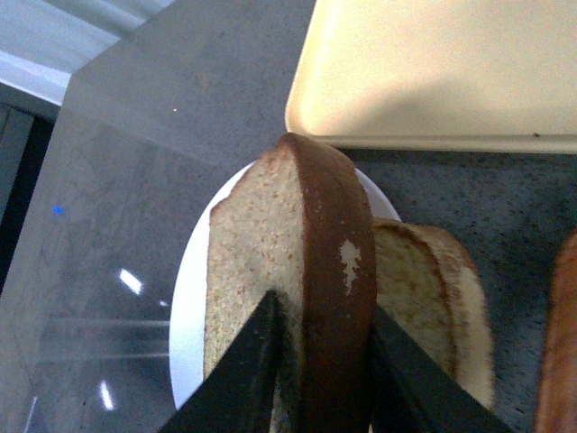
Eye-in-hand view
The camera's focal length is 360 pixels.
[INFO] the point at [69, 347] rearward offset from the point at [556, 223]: 384 mm
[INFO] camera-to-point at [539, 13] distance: 163 mm
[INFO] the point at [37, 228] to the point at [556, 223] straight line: 1001 mm
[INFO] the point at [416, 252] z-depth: 126 mm
